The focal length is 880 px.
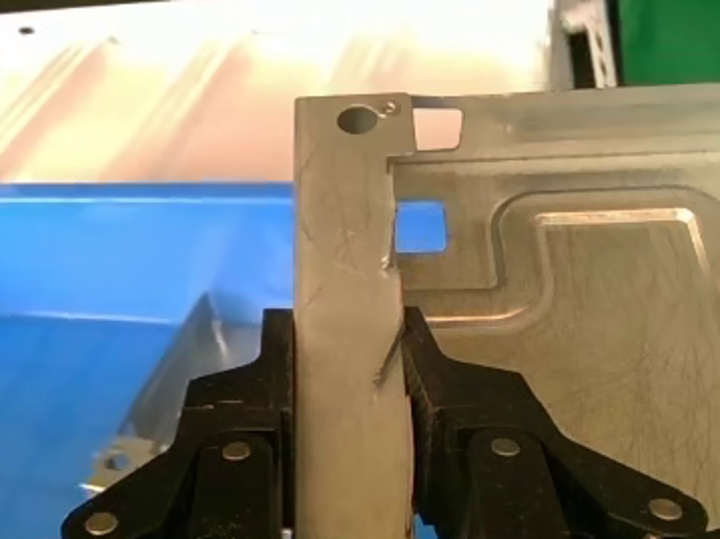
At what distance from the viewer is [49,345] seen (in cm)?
36.1

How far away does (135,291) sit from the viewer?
355 millimetres

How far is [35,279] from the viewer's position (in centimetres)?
36.5

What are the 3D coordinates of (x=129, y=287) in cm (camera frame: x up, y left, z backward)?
(-0.8, 9.6, -35.4)

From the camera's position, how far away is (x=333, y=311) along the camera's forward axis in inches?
6.47

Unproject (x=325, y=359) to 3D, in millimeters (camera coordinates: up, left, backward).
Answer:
(-17, 6, -158)

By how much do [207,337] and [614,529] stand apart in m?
0.243

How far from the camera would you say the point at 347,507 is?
5.61 inches

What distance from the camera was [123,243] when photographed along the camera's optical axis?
34.0 centimetres

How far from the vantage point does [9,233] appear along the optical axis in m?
0.352

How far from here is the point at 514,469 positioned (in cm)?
11.7

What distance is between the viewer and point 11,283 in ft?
1.218

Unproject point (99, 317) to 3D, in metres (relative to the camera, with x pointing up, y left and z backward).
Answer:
(-0.021, 0.113, -0.369)
